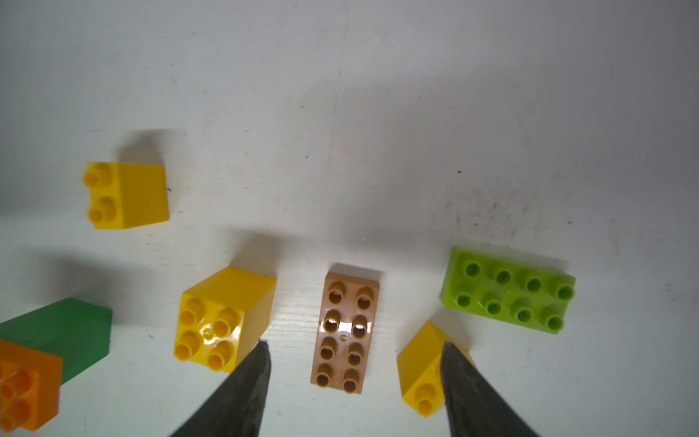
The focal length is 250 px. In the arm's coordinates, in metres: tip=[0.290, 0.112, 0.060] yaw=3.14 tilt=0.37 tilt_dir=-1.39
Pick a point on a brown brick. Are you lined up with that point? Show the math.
Brown brick: at (345, 329)
Where the gripper would land: (357, 304)
Error right in the picture ≈ -0.007 m
Error up in the picture ≈ -0.016 m
Picture right, in the arm's axes = (cos(yaw), sin(yaw)) = (cos(3.14), sin(3.14)) = (-1.000, 0.002)
Picture up, in the arm's axes = (-sin(yaw), cos(yaw)) = (-0.002, -1.000)
Move = error right × picture right + error up × picture up = -0.007 × (-1.000, 0.002) + (-0.016) × (-0.002, -1.000) = (0.007, 0.016) m
Target = tip + move = (0.290, 0.112) + (0.007, 0.016) = (0.297, 0.128) m
Length of the move = √(0.007² + 0.016²) = 0.017 m
Lined up (within 0.02 m)? 0.017 < 0.02, so yes
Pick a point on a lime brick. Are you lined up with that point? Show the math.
Lime brick: at (509, 289)
Where the gripper would land: (357, 304)
Error right in the picture ≈ 0.084 m
Error up in the picture ≈ 0.009 m
Picture right, in the arm's axes = (cos(yaw), sin(yaw)) = (cos(3.14), sin(3.14)) = (-1.000, 0.002)
Picture up, in the arm's axes = (-sin(yaw), cos(yaw)) = (-0.002, -1.000)
Move = error right × picture right + error up × picture up = 0.084 × (-1.000, 0.002) + 0.009 × (-0.002, -1.000) = (-0.084, -0.009) m
Target = tip + move = (0.290, 0.112) + (-0.084, -0.009) = (0.206, 0.103) m
Length of the move = √((-0.084)² + (-0.009)²) = 0.084 m
Lined up (within 0.02 m)? 0.084 ≥ 0.02, so no
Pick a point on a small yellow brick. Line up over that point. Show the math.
Small yellow brick: at (420, 366)
Where the gripper would land: (357, 304)
Error right in the picture ≈ 0.034 m
Error up in the picture ≈ -0.027 m
Picture right, in the arm's axes = (cos(yaw), sin(yaw)) = (cos(3.14), sin(3.14)) = (-1.000, 0.002)
Picture up, in the arm's axes = (-sin(yaw), cos(yaw)) = (-0.002, -1.000)
Move = error right × picture right + error up × picture up = 0.034 × (-1.000, 0.002) + (-0.027) × (-0.002, -1.000) = (-0.034, 0.027) m
Target = tip + move = (0.290, 0.112) + (-0.034, 0.027) = (0.256, 0.139) m
Length of the move = √((-0.034)² + 0.027²) = 0.043 m
Lined up already (within 0.02 m)? 0.043 ≥ 0.02, so no
